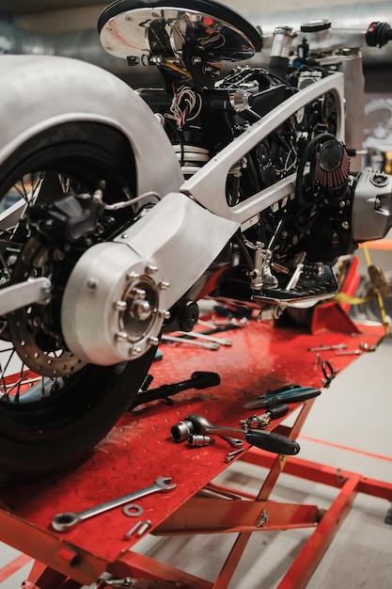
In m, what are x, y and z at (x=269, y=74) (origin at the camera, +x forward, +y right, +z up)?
(2.01, 0.25, 0.75)

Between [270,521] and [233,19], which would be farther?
[270,521]

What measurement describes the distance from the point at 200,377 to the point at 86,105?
1.02 metres

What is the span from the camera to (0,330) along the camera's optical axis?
3.93ft

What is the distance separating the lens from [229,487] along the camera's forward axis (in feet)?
8.25

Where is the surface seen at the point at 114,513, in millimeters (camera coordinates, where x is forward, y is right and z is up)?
(1178, -164, -439)

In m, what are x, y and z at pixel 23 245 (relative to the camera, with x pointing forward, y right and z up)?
(1.22, -0.36, 0.10)

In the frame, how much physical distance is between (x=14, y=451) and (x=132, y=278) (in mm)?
419

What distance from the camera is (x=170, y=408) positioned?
1.74 meters

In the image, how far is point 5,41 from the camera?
540 centimetres

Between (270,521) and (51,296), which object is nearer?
(51,296)

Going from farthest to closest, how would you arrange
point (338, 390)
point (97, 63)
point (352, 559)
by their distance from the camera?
point (97, 63) → point (338, 390) → point (352, 559)

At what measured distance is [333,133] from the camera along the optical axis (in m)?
2.36

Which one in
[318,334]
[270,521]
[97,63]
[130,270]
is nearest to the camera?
[130,270]

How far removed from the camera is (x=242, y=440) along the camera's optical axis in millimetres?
1498

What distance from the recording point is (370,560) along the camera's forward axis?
2066 millimetres

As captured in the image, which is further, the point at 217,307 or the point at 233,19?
the point at 217,307

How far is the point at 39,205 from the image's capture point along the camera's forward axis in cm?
112

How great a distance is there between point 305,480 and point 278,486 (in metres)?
0.14

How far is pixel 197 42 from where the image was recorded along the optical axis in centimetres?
157

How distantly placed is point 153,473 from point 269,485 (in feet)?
2.05

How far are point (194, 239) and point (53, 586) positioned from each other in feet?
3.33

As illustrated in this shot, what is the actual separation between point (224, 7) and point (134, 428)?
111 centimetres
